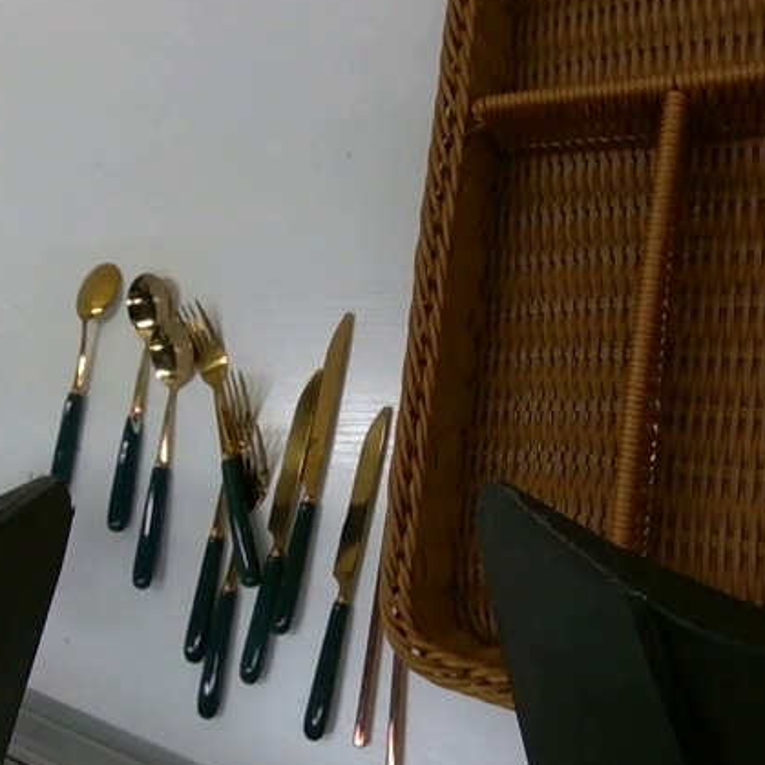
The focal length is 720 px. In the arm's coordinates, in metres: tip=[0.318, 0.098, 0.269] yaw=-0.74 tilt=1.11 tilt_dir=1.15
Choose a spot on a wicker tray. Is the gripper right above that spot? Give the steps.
Wicker tray: pixel (636, 345)
Going straight down, the gripper lands at: (552, 509)
Offset right in the picture ≈ 0.050 m
Offset up in the picture ≈ 0.065 m
Picture right, in the arm's axes = (cos(yaw), sin(yaw)) = (cos(-0.74), sin(-0.74)) = (0.738, -0.674)
Picture up, in the arm's axes = (-sin(yaw), cos(yaw)) = (0.674, 0.738)
Move = offset right × picture right + offset up × picture up = 0.050 × (0.738, -0.674) + 0.065 × (0.674, 0.738) = (0.081, 0.014) m
New position = tip + move = (0.318, 0.098) + (0.081, 0.014) = (0.399, 0.112) m
Distance to move = √(0.081² + 0.014²) = 0.082 m
Lined up (within 0.02 m)? 0.082 ≥ 0.02, so no
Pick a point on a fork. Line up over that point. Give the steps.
Fork: pixel (205, 336)
Going straight down, the gripper lands at: (552, 509)
Offset right in the picture ≈ -0.221 m
Offset up in the picture ≈ 0.115 m
Picture right, in the arm's axes = (cos(yaw), sin(yaw)) = (cos(-0.74), sin(-0.74)) = (0.738, -0.674)
Picture up, in the arm's axes = (-sin(yaw), cos(yaw)) = (0.674, 0.738)
Move = offset right × picture right + offset up × picture up = -0.221 × (0.738, -0.674) + 0.115 × (0.674, 0.738) = (-0.086, 0.234) m
New position = tip + move = (0.318, 0.098) + (-0.086, 0.234) = (0.232, 0.332) m
Distance to move = √((-0.086)² + 0.234²) = 0.249 m
Already lined up (within 0.02 m)? 0.249 ≥ 0.02, so no
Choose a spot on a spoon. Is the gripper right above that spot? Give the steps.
Spoon: pixel (168, 345)
Going straight down, the gripper lands at: (552, 509)
Offset right in the picture ≈ -0.240 m
Offset up in the picture ≈ 0.109 m
Picture right, in the arm's axes = (cos(yaw), sin(yaw)) = (cos(-0.74), sin(-0.74)) = (0.738, -0.674)
Picture up, in the arm's axes = (-sin(yaw), cos(yaw)) = (0.674, 0.738)
Move = offset right × picture right + offset up × picture up = -0.240 × (0.738, -0.674) + 0.109 × (0.674, 0.738) = (-0.104, 0.242) m
New position = tip + move = (0.318, 0.098) + (-0.104, 0.242) = (0.214, 0.340) m
Distance to move = √((-0.104)² + 0.242²) = 0.263 m
Lined up (within 0.02 m)? 0.263 ≥ 0.02, so no
